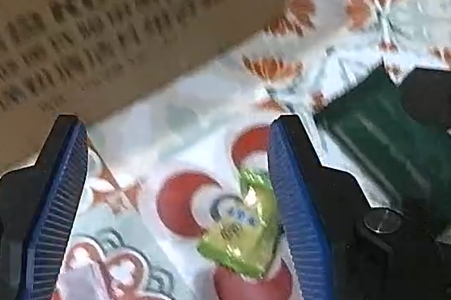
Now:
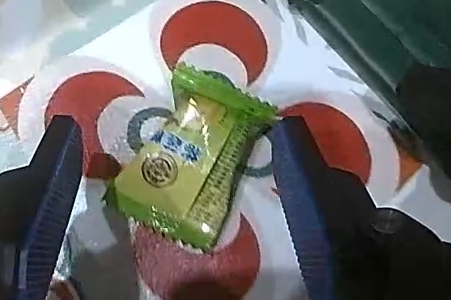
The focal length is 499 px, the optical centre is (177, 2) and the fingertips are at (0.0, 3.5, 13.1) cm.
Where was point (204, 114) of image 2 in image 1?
[259, 197]
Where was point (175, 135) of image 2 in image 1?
[241, 210]
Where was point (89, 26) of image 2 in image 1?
[184, 140]
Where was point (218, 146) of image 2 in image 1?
[267, 216]
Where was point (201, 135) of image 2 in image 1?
[257, 210]
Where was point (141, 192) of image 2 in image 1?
[220, 246]
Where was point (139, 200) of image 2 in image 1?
[219, 250]
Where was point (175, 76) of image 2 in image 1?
[241, 173]
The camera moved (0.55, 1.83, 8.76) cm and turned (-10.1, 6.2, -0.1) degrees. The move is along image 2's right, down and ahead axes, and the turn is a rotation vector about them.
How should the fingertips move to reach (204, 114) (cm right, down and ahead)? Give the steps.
In image 1: (259, 197)
Lens distortion: too large to triangulate
Estimated depth ≈ 13.3 cm
Right of the camera = (x - centre x) · depth / focal length = (204 - 177) · 13.3 / 499 = 0.7 cm
Down from the camera = (y - centre y) · depth / focal length = (114 - 2) · 13.3 / 499 = 3.0 cm
Offset = (right, down, depth) - fingertips = (0.7, 3.0, 13.3) - (0.0, 3.5, 13.1) = (0.7, -0.5, 0.2) cm
Between the fingers? yes
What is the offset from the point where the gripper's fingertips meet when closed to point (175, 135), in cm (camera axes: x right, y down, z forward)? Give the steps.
In image 1: (241, 210)
Lens distortion: too large to triangulate
Estimated depth ≈ 13.0 cm
Right of the camera = (x - centre x) · depth / focal length = (175 - 177) · 13.0 / 499 = -0.1 cm
Down from the camera = (y - centre y) · depth / focal length = (135 - 2) · 13.0 / 499 = 3.5 cm
Offset = (right, down, depth) - fingertips = (-0.1, 3.5, 13.0) - (0.0, 3.5, 13.1) = (-0.1, 0.0, -0.1) cm
Between the fingers? yes
